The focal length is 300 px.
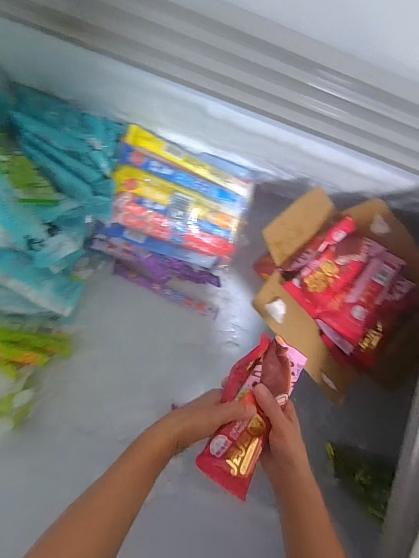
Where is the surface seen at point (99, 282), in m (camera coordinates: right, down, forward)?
(-0.257, 0.003, 0.708)

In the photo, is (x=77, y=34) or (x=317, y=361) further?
(x=317, y=361)

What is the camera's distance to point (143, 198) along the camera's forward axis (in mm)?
559

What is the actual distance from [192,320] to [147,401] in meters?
0.211

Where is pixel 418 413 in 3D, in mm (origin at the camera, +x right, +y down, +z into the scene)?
(273, 172, 414)

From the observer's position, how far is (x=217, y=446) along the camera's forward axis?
400 millimetres

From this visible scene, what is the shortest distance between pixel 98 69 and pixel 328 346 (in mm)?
608

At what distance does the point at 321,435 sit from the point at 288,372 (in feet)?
1.686

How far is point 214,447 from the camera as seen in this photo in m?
0.400

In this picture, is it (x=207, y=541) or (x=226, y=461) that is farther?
(x=207, y=541)

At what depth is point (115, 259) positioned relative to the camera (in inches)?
27.65

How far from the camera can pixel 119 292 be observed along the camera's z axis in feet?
2.386

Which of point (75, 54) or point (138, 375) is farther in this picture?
point (138, 375)

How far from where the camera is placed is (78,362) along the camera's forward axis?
71.5cm

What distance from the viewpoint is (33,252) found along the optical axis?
498 millimetres

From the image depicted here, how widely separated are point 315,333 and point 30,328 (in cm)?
59.4

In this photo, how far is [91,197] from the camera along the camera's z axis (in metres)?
0.518

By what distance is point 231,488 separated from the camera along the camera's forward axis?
40.0 centimetres

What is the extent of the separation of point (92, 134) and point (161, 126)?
0.124 meters

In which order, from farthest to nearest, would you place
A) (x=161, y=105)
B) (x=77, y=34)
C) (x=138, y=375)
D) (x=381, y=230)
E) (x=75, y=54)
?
(x=138, y=375)
(x=381, y=230)
(x=161, y=105)
(x=75, y=54)
(x=77, y=34)

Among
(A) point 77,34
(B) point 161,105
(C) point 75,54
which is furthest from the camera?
(B) point 161,105

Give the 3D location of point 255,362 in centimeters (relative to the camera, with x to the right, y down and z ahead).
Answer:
(6.5, 11.4, 43.6)

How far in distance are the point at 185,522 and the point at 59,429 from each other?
314mm
